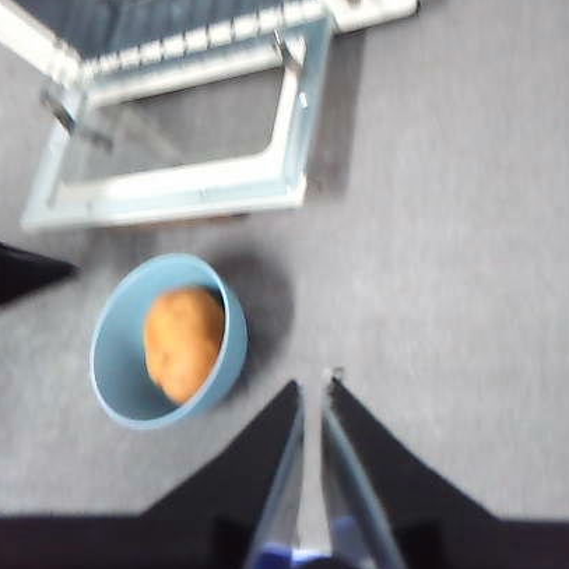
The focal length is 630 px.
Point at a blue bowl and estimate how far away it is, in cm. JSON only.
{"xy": [134, 403], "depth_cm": 44.8}
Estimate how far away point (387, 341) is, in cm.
41.6
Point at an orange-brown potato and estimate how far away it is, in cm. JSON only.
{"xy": [185, 319], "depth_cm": 42.9}
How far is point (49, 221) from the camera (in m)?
0.572
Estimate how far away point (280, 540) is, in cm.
11.4
